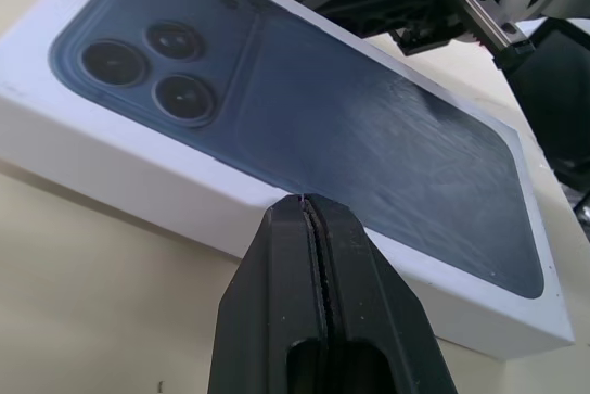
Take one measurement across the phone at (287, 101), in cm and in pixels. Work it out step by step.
True size ≈ 16.0 cm
Edge pixels: (89, 2), (528, 222)
Size in pixels = √((528 − 89)² + (222 − 2)²) = 491 px
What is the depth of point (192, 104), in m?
0.108
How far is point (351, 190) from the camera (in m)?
0.116
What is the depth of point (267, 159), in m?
0.109
